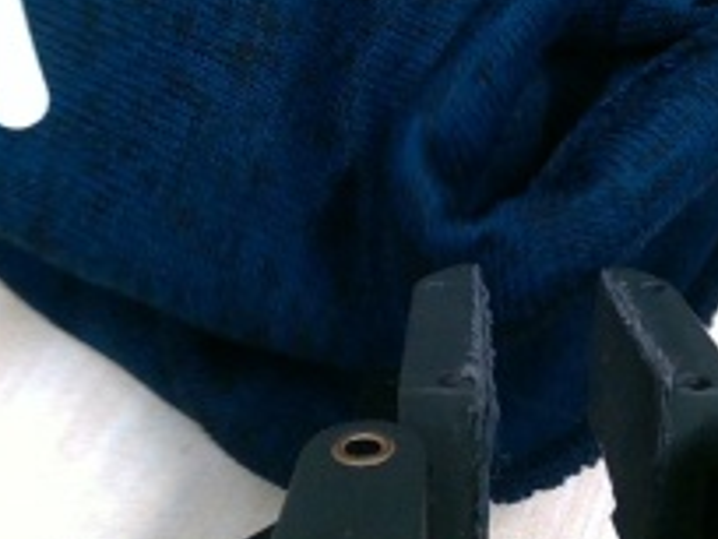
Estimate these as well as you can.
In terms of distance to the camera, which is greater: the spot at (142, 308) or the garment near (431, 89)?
The spot at (142, 308)
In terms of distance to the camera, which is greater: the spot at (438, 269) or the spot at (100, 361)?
The spot at (100, 361)
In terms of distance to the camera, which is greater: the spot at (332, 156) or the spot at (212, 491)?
The spot at (212, 491)
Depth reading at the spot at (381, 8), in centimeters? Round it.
13cm
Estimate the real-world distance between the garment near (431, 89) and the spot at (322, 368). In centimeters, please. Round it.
5cm
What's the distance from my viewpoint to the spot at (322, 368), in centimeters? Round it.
14cm
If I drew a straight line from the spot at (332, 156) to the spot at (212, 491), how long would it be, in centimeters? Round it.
8cm
